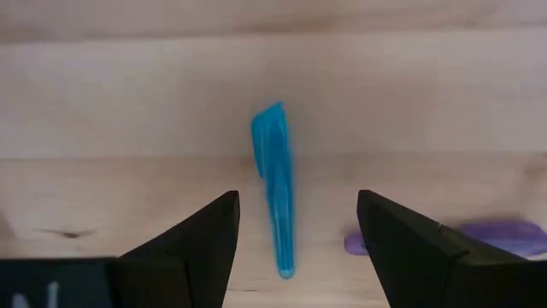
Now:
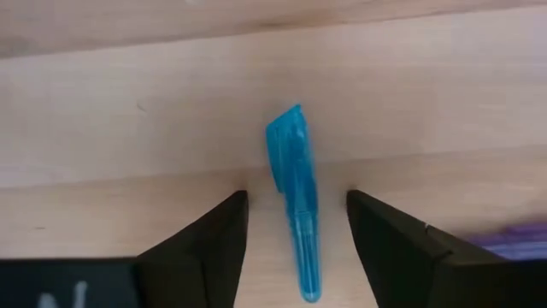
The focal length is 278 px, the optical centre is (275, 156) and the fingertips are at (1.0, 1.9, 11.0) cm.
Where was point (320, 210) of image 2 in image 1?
[296, 196]
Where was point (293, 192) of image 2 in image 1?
[273, 178]
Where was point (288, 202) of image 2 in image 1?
[268, 187]
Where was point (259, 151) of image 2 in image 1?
[247, 140]
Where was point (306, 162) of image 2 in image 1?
[285, 154]
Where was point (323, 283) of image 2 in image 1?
[297, 261]
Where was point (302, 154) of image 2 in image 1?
[282, 146]
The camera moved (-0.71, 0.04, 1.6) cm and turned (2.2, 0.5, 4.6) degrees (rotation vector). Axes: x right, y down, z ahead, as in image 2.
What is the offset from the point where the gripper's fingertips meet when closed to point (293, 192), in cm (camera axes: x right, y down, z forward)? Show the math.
Match in image 1: (273, 178)
Lens distortion: small
Corrected for the turn = (273, 178) rotated by (-2.2, -0.5, -4.6) degrees = (273, 189)
Shift in x = 273 - 293 = -20 px
Pixels from centre = 273 - 275 = -2 px
Depth = (focal length * move right - pixels from centre * move ahead) / shift = (278 * (-0.71) - (-2) * 1.6) / (-20) = (-197.38 - (-3.2)) / (-20) = -194.18 / (-20) = 9.7 cm
Right of the camera = (x - centre x) * depth / focal length = (293 - 275) * 9.7 / 278 = 0.6 cm
Down from the camera = (y - centre y) * depth / focal length = (192 - 156) * 9.7 / 278 = 1.3 cm
From the fingertips = (right, down, depth) - fingertips = (0.6, 1.3, 9.7) - (1.0, 1.9, 11.0) = (-0.4, -0.6, -1.3) cm
If I closed now, would that point be between the fingertips? maybe
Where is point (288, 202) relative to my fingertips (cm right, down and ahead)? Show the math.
Match in image 1: (268, 187)
Lens distortion: small
Corrected for the turn = (268, 187) rotated by (-2.2, -0.5, -4.6) degrees = (268, 198)
Shift in x = 268 - 288 = -20 px
Pixels from centre = 268 - 275 = -7 px
Depth = (focal length * move right - pixels from centre * move ahead) / shift = (278 * (-0.71) - (-7) * 1.6) / (-20) = (-197.38 - (-11.2)) / (-20) = -186.18 / (-20) = 9.3 cm
Right of the camera = (x - centre x) * depth / focal length = (288 - 275) * 9.3 / 278 = 0.4 cm
Down from the camera = (y - centre y) * depth / focal length = (202 - 156) * 9.3 / 278 = 1.5 cm
From the fingertips = (right, down, depth) - fingertips = (0.4, 1.5, 9.3) - (1.0, 1.9, 11.0) = (-0.6, -0.4, -1.7) cm
If I closed now, would that point be between the fingertips? yes
